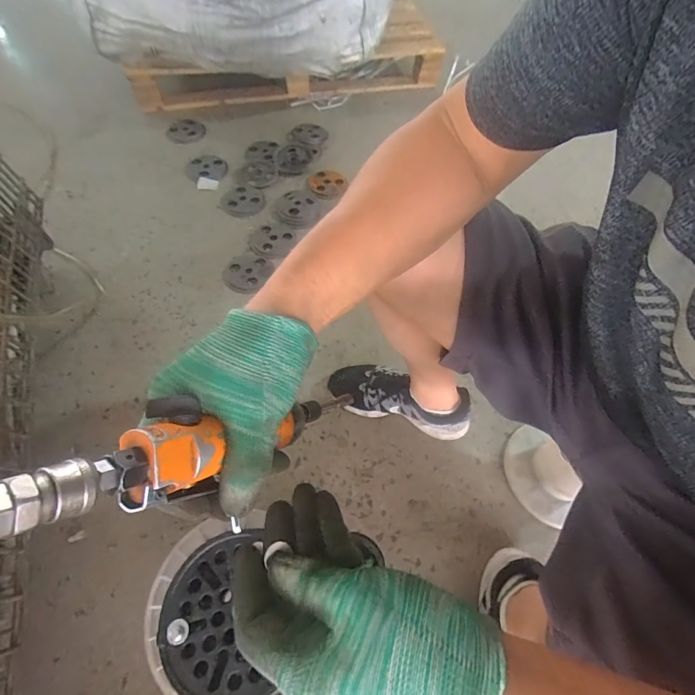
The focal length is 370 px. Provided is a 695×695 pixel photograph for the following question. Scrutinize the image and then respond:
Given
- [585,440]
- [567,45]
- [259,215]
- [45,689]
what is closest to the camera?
[567,45]

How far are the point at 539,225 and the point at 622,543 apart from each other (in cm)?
101.2

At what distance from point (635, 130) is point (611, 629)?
37.3 centimetres

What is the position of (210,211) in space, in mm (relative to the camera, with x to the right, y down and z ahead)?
(-385, -382, 1028)

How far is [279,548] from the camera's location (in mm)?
239

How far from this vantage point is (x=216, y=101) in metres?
1.286

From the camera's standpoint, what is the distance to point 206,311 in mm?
863

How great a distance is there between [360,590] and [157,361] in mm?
745

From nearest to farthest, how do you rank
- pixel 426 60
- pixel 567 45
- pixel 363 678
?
pixel 363 678, pixel 567 45, pixel 426 60

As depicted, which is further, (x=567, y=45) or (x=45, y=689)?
(x=45, y=689)

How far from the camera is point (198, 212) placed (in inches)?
40.13

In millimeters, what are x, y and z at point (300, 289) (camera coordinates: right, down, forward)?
(-32, -39, 245)

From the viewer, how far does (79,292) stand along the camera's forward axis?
2.890ft

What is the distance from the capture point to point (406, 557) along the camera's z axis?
0.632m

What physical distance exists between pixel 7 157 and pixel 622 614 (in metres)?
1.693

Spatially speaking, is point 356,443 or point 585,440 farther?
point 356,443

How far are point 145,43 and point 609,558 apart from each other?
1518 mm

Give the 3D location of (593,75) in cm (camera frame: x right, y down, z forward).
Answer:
(14.5, -16.1, 21.6)

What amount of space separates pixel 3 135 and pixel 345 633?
5.157 feet

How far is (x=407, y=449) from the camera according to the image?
73.3 centimetres

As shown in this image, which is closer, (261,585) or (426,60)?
(261,585)

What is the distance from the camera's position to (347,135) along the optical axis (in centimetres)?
124.0

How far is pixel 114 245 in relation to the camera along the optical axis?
0.933 metres
